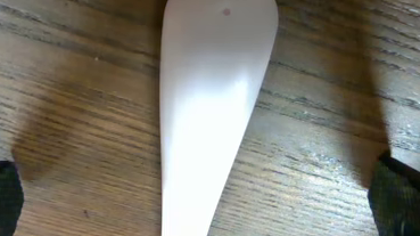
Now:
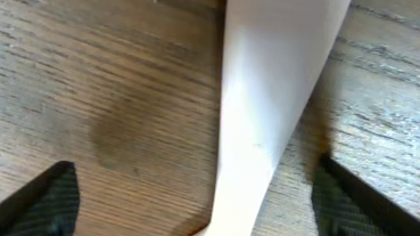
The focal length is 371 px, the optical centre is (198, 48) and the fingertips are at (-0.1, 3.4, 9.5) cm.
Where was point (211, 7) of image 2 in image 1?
[148, 64]
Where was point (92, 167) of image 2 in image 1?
[42, 210]
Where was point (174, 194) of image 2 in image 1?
[124, 233]
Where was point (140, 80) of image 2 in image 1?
[86, 129]
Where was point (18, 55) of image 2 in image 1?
out of view
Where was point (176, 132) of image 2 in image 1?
[123, 176]
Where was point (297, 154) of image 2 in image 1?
[237, 192]
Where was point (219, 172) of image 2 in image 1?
[164, 212]
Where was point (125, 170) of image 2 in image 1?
[75, 212]
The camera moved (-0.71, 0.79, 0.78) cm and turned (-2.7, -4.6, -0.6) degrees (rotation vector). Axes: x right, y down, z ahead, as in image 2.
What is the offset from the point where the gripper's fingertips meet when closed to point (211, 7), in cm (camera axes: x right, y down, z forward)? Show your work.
Match in image 1: (148, 64)
Lens distortion: small
Without the rotation = (148, 64) rotated by (2.7, 4.6, 0.6) degrees = (178, 46)
Disparity in y = 46 - 7 = 39 px
Pixels from centre = 46 - 48 = -2 px
Depth = (focal length * move down - pixels from centre * move ahead) / disparity = (371 * 0.79 - (-2) * 0.78) / 39 = (293.09 - (-1.56)) / 39 = 294.65 / 39 = 7.6 cm
Right of the camera = (x - centre x) * depth / focal length = (211 - 198) * 7.6 / 371 = 0.3 cm
Down from the camera = (y - centre y) * depth / focal length = (7 - 48) * 7.6 / 371 = -0.8 cm
Offset = (right, down, depth) - fingertips = (0.3, -0.8, 7.6) - (-0.1, 3.4, 9.5) = (0.4, -4.2, -1.9) cm
If I closed now, would that point be between the fingertips? no
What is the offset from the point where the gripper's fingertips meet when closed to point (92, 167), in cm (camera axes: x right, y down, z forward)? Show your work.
Match in image 1: (42, 210)
Lens distortion: small
Without the rotation = (42, 210) rotated by (2.7, 4.6, 0.6) degrees = (77, 184)
Disparity in y = 184 - 167 = 17 px
Pixels from centre = 184 - 48 = 136 px
Depth = (focal length * move down - pixels from centre * move ahead) / disparity = (371 * 0.79 - 136 * 0.78) / 17 = (293.09 - 106.08) / 17 = 187.01 / 17 = 11.0 cm
Right of the camera = (x - centre x) * depth / focal length = (92 - 198) * 11.0 / 371 = -3.1 cm
Down from the camera = (y - centre y) * depth / focal length = (167 - 48) * 11.0 / 371 = 3.5 cm
Offset = (right, down, depth) - fingertips = (-3.1, 3.5, 11.0) - (-0.1, 3.4, 9.5) = (-3.0, 0.1, 1.5) cm
If I closed now, would that point be between the fingertips? maybe
